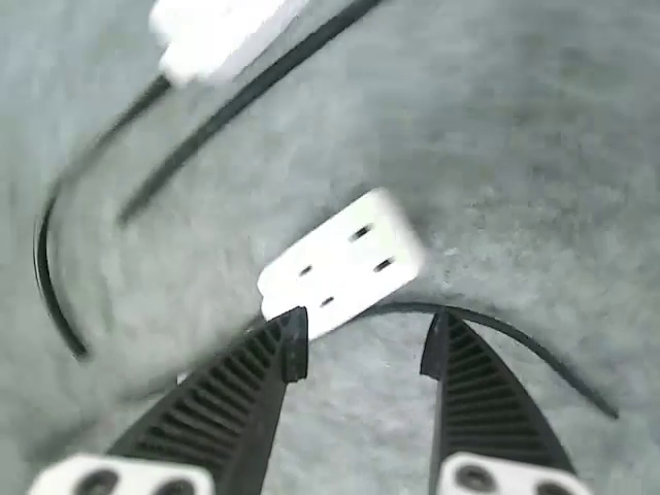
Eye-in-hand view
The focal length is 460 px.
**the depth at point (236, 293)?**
About 17.6 centimetres.

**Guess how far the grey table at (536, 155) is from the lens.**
About 15.6 centimetres.

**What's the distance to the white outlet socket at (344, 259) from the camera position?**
About 15.1 centimetres.

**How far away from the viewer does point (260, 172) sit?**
About 16.8 centimetres.

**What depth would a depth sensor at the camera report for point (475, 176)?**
About 15.9 centimetres.

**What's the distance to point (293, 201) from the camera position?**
About 16.8 centimetres.

